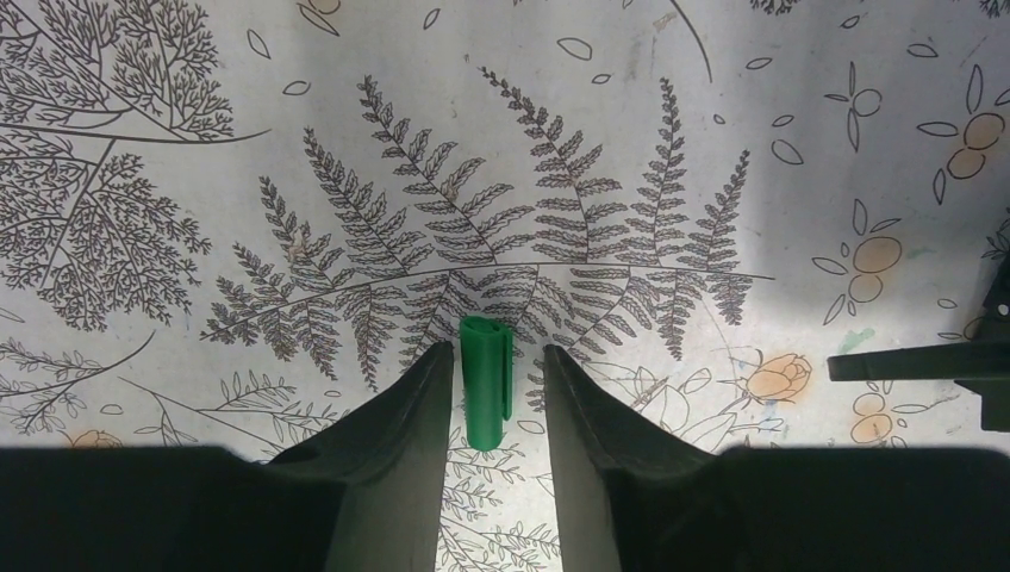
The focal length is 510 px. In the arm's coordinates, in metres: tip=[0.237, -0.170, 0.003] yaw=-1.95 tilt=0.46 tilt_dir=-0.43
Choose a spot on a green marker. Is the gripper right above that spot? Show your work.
Green marker: at (485, 334)
Where the gripper would land: (499, 355)
Offset right in the picture ≈ -0.004 m
Offset up in the picture ≈ 0.011 m
Picture right, in the arm's axes = (cos(yaw), sin(yaw)) = (cos(-1.95), sin(-1.95)) = (-0.370, -0.929)
Picture up, in the arm's axes = (-sin(yaw), cos(yaw)) = (0.929, -0.370)
Move = offset right × picture right + offset up × picture up = -0.004 × (-0.370, -0.929) + 0.011 × (0.929, -0.370) = (0.012, 0.000) m
New position = tip + move = (0.237, -0.170) + (0.012, 0.000) = (0.249, -0.170) m
Distance to move = √(0.012² + 0.000²) = 0.012 m
Lined up (within 0.02 m)? 0.012 < 0.02, so yes
